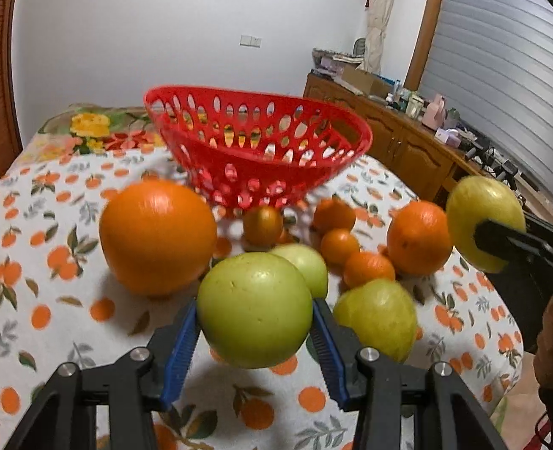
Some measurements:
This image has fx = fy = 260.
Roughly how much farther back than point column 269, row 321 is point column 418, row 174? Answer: 120.0 centimetres
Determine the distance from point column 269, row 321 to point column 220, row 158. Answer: 13.6 centimetres
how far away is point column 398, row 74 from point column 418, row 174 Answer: 100.5 centimetres
